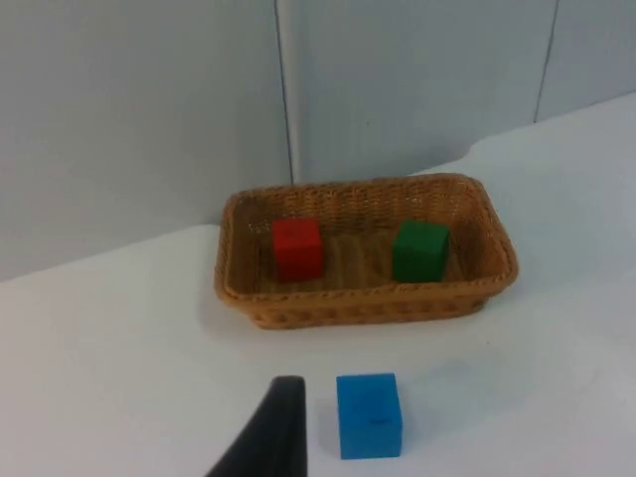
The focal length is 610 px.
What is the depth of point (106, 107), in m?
0.623
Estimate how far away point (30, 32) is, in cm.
55.4
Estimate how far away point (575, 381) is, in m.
0.555
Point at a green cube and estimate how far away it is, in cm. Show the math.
Position in the image: (420, 245)
Edge pixels: (392, 250), (448, 255)
Span in the image = sqrt((448 - 392)^2 + (255 - 250)^2) = 56 px
Actual span ≈ 5.7 cm
Distance from the camera = focal length * actual span / span in the image = 610 * 5.7 / 56 = 62.1 cm
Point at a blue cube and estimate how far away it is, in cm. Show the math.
Position in the image: (370, 414)
Edge pixels: (367, 374), (372, 458)
Span in the image = sqrt((372 - 367)^2 + (458 - 374)^2) = 84 px
Actual span ≈ 6.6 cm
Distance from the camera = focal length * actual span / span in the image = 610 * 6.6 / 84 = 47.9 cm
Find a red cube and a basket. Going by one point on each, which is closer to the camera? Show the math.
Red cube: at (296, 236), depth ≈ 63.1 cm
Basket: at (361, 216), depth ≈ 71.1 cm
Comparison: 63.1 < 71.1
Closer to the camera: red cube
